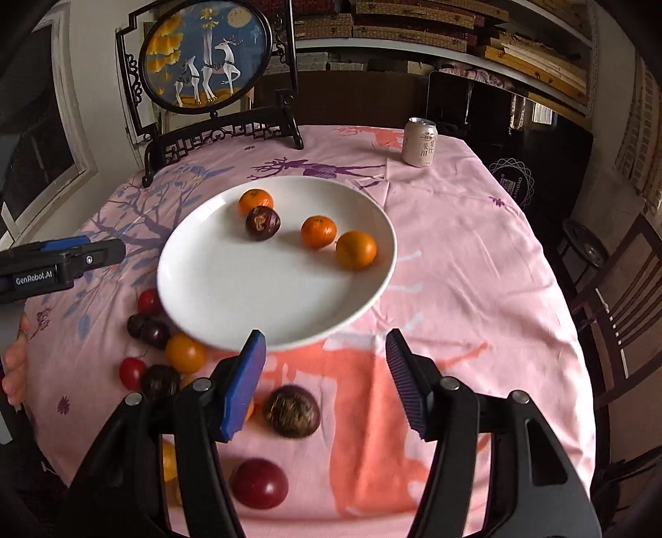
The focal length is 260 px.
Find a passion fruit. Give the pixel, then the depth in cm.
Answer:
(292, 412), 15.0 cm

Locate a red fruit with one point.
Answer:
[259, 483]

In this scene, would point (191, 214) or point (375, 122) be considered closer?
point (191, 214)

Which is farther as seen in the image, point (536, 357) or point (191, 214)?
point (191, 214)

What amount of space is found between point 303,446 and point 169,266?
21.9cm

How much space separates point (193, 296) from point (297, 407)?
155 mm

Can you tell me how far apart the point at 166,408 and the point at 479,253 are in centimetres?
32.1

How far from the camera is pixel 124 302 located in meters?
0.235

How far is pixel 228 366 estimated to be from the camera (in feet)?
0.286

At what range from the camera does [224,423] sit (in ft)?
0.206

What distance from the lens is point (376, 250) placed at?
0.243 meters

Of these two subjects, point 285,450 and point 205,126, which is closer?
point 285,450

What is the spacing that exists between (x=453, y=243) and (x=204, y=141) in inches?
22.32

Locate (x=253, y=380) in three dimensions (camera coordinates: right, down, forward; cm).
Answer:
(-3.0, 4.5, 9.5)

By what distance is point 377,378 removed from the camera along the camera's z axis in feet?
0.603

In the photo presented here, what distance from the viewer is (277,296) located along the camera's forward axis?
0.236 metres

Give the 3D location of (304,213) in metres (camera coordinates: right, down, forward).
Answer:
(-0.029, -0.073, 0.321)

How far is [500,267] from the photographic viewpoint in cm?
25.0

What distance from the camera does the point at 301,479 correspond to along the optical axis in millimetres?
133
